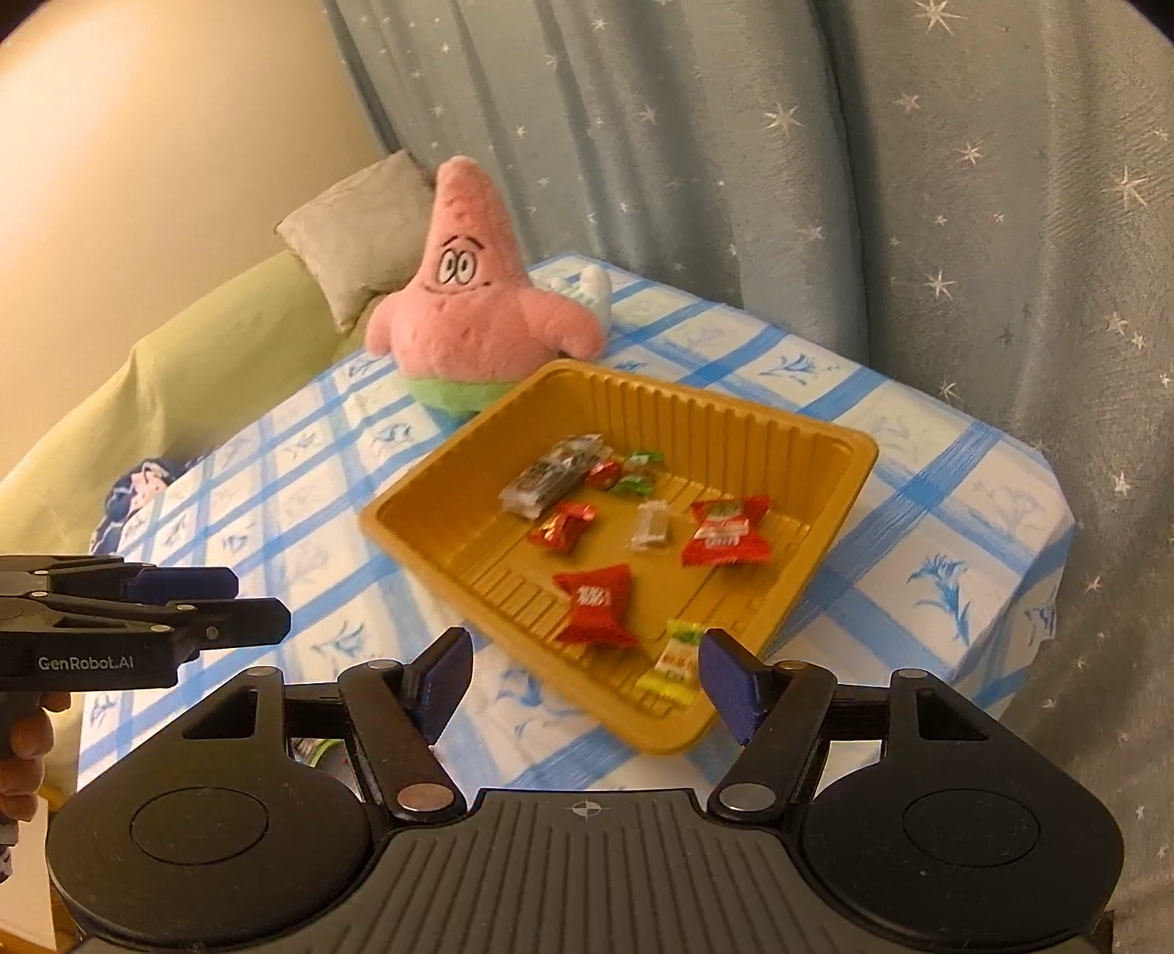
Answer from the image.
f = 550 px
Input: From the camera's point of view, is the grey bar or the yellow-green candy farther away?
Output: The grey bar is further.
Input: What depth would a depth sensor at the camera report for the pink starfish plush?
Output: Roughly 0.437 m.
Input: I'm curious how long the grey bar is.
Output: Maybe 0.090 m.
